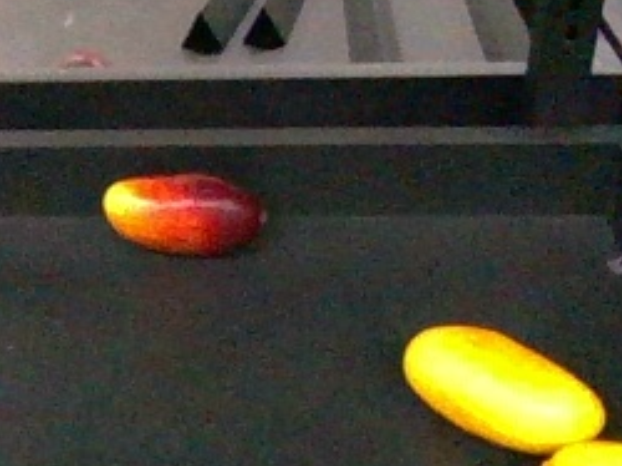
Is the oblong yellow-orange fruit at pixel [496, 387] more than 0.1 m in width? No
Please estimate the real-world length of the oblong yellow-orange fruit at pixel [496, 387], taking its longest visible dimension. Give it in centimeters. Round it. About 12 cm, I think.
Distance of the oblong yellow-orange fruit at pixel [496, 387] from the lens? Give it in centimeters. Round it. I'd say 60 cm.
